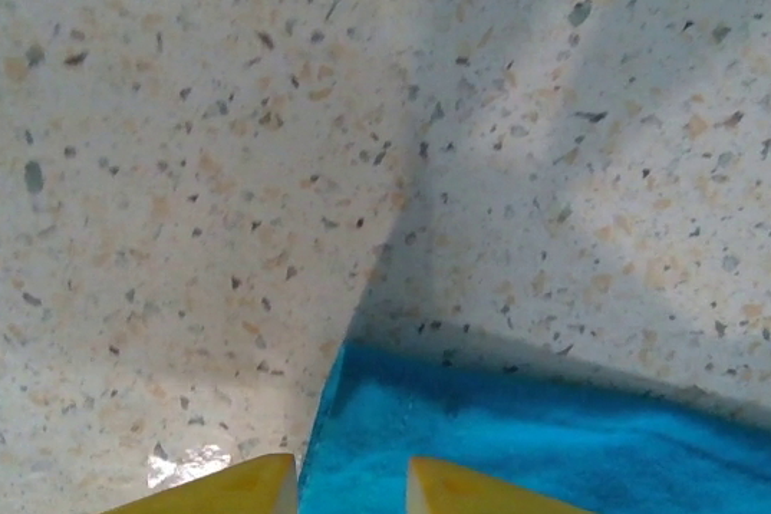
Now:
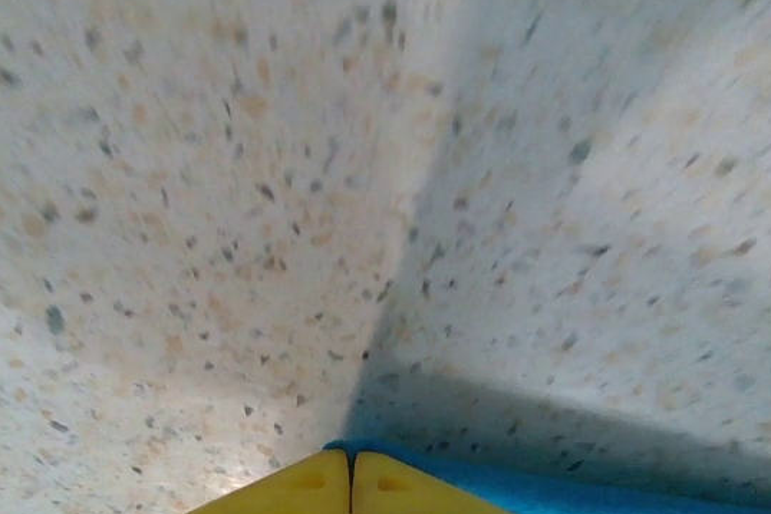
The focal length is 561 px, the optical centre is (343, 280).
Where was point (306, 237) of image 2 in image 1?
[304, 92]
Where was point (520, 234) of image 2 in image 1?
[519, 96]
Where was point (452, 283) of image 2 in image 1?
[451, 146]
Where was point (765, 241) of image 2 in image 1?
[754, 113]
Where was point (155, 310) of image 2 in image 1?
[142, 168]
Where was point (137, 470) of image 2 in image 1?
[113, 350]
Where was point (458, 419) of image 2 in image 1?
[451, 296]
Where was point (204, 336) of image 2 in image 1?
[193, 198]
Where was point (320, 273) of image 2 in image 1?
[318, 131]
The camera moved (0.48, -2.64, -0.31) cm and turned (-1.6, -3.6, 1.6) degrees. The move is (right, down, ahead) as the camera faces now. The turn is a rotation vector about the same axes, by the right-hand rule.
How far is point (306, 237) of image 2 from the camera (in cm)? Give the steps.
In image 1: (304, 92)
Lens distortion: small
With the camera's turn undone = (304, 92) rotated by (1.6, 3.6, -1.6) degrees = (334, 76)
Parallax in y = 76 - 237 = -161 px
Pixels from centre = 76 - 280 = -204 px
Depth = (focal length · move down - pixels from centre · move ahead) / parallax = (561 · (-2.64) - (-204) · (-0.31)) / (-161) = (-1481.04 - 63.24) / (-161) = -1544.28 / (-161) = 9.6 cm
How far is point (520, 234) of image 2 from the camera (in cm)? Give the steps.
In image 1: (519, 96)
Lens distortion: small
With the camera's turn undone = (519, 96) rotated by (1.6, 3.6, -1.6) degrees = (555, 69)
Parallax in y = 69 - 234 = -165 px
Pixels from centre = 69 - 280 = -211 px
Depth = (focal length · move down - pixels from centre · move ahead) / parallax = (561 · (-2.64) - (-211) · (-0.31)) / (-165) = (-1481.04 - 65.41) / (-165) = -1546.45 / (-165) = 9.4 cm
